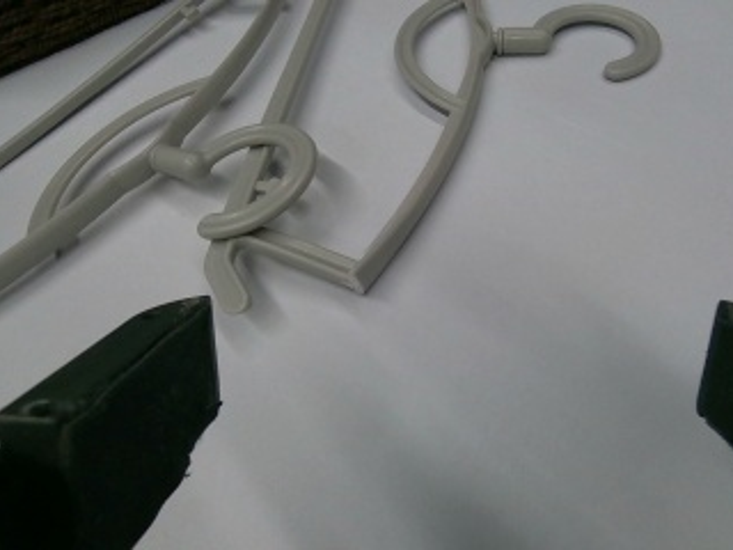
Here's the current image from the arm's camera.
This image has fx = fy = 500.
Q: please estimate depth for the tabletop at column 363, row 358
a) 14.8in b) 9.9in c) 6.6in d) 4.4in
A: c)
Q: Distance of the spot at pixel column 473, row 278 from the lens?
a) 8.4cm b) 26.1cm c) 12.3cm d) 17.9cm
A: d)
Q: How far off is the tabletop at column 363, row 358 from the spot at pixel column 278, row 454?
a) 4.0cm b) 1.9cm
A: a)
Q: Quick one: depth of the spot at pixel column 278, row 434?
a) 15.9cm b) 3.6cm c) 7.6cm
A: a)
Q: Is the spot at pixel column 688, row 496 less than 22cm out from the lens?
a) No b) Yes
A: b)
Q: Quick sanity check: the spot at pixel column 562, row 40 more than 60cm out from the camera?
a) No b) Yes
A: a)
